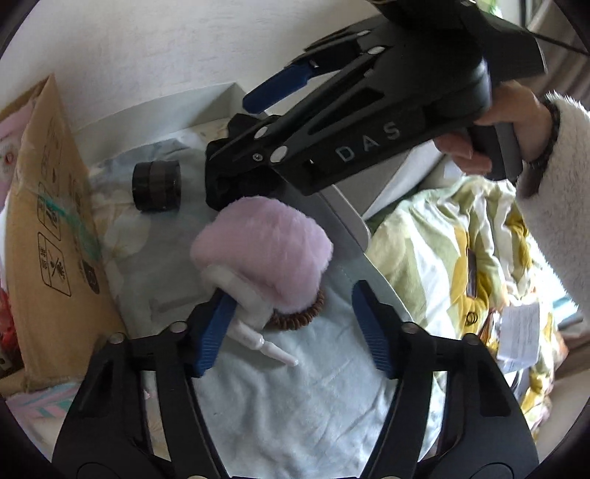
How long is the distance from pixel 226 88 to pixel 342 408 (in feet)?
1.082

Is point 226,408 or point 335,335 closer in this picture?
point 226,408

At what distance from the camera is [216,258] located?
0.121 metres

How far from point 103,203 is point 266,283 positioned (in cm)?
18.1

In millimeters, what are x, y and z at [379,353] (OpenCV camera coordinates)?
(34, 49, 76)

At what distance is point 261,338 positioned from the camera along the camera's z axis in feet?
0.463

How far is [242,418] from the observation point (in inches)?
4.70

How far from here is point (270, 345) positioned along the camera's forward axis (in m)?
0.145

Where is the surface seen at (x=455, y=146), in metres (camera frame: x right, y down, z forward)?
(0.094, -0.049, 0.101)

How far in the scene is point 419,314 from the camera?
37.4 centimetres

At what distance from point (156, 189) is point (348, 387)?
0.225m

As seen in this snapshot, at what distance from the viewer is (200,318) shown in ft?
0.276

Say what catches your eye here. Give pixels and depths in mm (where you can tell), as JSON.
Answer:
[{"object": "brown hair tie", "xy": [298, 317]}, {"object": "pink fluffy puff", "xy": [266, 247], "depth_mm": 124}, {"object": "white roll", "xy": [239, 291]}, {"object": "patterned quilt", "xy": [461, 258]}, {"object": "white tube", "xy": [269, 348], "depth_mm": 144}]

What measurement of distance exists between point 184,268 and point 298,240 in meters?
0.098

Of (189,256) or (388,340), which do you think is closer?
(388,340)

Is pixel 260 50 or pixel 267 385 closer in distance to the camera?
pixel 267 385

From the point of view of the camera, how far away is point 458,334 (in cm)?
40.8

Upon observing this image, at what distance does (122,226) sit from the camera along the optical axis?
6.26 inches
